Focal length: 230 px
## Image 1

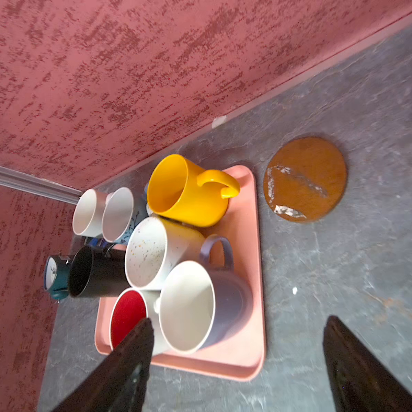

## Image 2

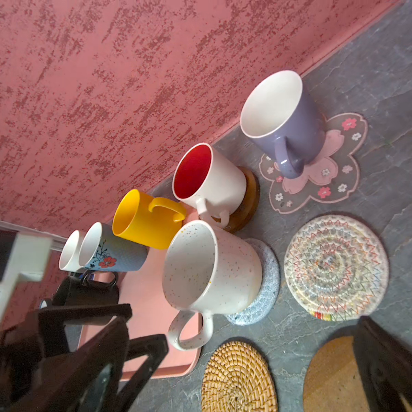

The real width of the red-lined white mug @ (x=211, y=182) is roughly 77 mm.
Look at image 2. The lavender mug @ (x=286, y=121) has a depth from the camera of 249 mm.
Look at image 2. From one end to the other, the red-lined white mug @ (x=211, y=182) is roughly 112 mm.
